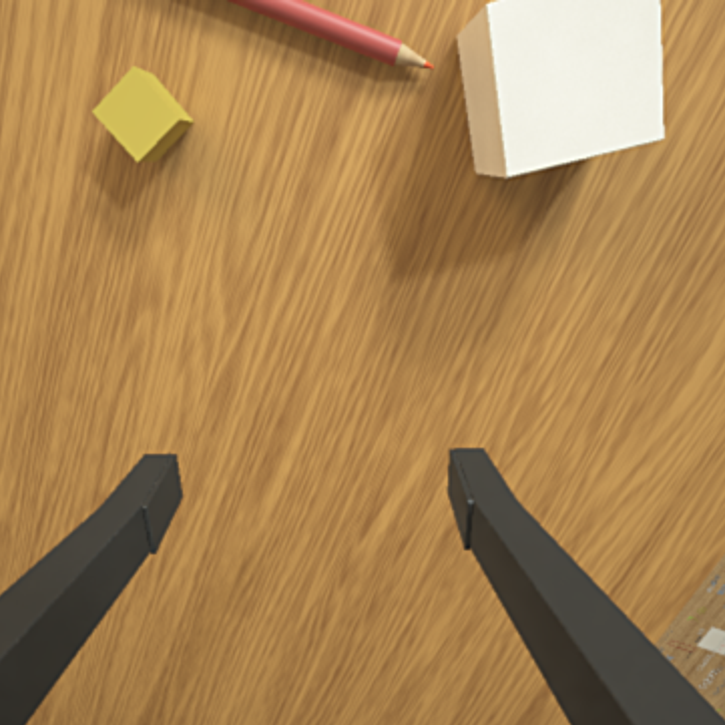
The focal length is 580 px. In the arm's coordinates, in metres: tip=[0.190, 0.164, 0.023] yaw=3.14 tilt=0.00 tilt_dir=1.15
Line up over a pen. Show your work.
Pen: at (336, 31)
Spot straight below the gripper: (327, 342)
Gap right in the image ≈ 0.008 m
Gap up in the image ≈ 0.111 m
Image right, in the arm's axes = (cos(yaw), sin(yaw)) = (cos(3.14), sin(3.14)) = (-1.000, 0.002)
Image up, in the arm's axes = (-sin(yaw), cos(yaw)) = (-0.002, -1.000)
Move = gap right × image right + gap up × image up = 0.008 × (-1.000, 0.002) + 0.111 × (-0.002, -1.000) = (-0.008, -0.111) m
Goal = tip + move = (0.190, 0.164) + (-0.008, -0.111) = (0.182, 0.053) m
Length of the move = √((-0.008)² + (-0.111)²) = 0.111 m
Lined up already (within 0.02 m)? 0.111 ≥ 0.02, so no
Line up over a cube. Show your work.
Cube: at (143, 115)
Spot straight below the gripper: (327, 342)
Gap right in the image ≈ -0.057 m
Gap up in the image ≈ 0.087 m
Image right, in the arm's axes = (cos(yaw), sin(yaw)) = (cos(3.14), sin(3.14)) = (-1.000, 0.002)
Image up, in the arm's axes = (-sin(yaw), cos(yaw)) = (-0.002, -1.000)
Move = gap right × image right + gap up × image up = -0.057 × (-1.000, 0.002) + 0.087 × (-0.002, -1.000) = (0.057, -0.087) m
Goal = tip + move = (0.190, 0.164) + (0.057, -0.087) = (0.247, 0.077) m
Length of the move = √(0.057² + (-0.087)²) = 0.104 m
Lined up already (within 0.02 m)? 0.104 ≥ 0.02, so no
